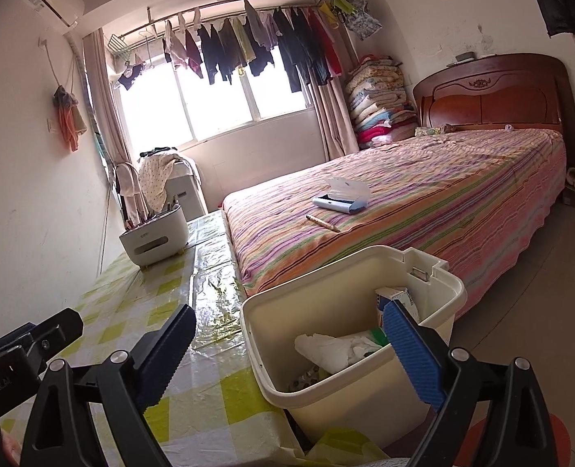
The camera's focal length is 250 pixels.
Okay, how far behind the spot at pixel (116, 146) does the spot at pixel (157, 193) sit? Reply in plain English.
Looks like 0.51 m.

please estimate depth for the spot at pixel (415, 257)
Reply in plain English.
Estimated at 0.29 m.

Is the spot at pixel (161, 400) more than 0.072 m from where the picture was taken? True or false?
true

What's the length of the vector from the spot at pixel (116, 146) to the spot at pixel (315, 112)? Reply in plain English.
The distance is about 2.30 m.

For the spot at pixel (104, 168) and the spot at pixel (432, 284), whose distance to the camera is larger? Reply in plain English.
Looks like the spot at pixel (104, 168).

